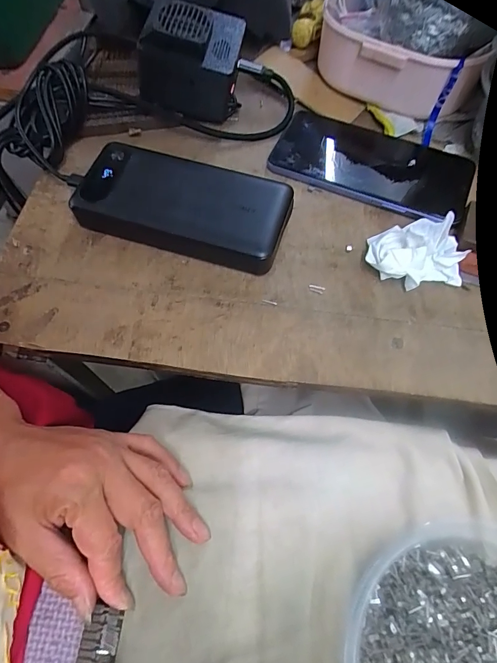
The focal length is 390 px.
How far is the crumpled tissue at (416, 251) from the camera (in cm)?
27.2
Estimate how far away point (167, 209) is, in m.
0.277
